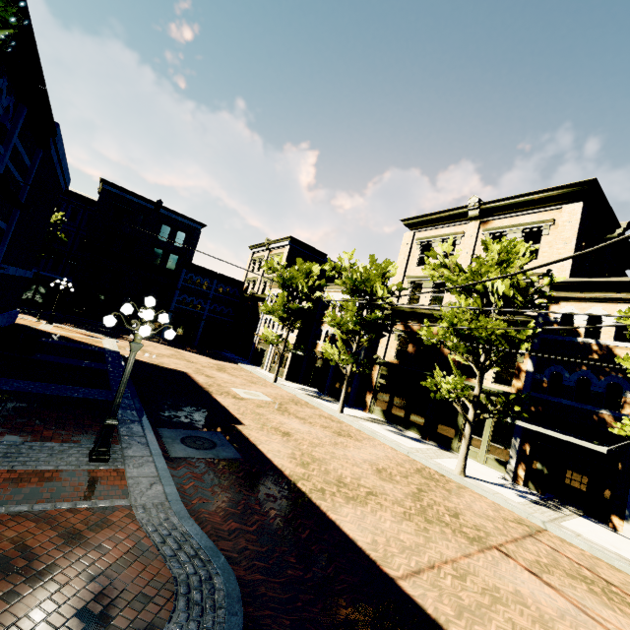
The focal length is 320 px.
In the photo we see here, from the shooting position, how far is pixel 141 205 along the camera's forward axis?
3622 centimetres

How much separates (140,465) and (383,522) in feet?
19.5

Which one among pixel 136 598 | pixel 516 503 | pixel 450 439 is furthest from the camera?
pixel 450 439

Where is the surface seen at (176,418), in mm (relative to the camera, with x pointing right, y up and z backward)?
(-4919, -3694, -11203)

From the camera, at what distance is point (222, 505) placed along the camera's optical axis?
6664 millimetres

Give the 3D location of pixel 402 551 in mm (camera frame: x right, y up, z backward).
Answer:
(1872, -5088, -6770)

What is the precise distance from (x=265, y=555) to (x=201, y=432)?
575cm

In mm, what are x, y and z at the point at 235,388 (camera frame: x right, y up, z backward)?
(-4929, -4562, -19594)

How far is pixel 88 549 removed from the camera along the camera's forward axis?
448cm

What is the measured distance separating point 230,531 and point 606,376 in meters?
15.4

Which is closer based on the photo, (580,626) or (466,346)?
(580,626)

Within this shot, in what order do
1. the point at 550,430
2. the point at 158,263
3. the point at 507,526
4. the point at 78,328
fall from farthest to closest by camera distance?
the point at 158,263 > the point at 78,328 > the point at 550,430 > the point at 507,526

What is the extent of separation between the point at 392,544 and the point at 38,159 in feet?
63.3

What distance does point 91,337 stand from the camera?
76.8ft

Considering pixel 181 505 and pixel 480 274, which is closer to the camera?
pixel 181 505

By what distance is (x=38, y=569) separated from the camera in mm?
3965

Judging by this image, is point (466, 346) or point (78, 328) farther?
point (78, 328)

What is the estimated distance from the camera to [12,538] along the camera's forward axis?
14.1 ft

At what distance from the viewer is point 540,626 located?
564 cm

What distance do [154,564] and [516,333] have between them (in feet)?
44.9

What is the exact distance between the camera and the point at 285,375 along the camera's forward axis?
2866 cm

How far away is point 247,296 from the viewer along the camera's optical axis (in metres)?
41.2

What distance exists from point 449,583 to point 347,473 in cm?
451
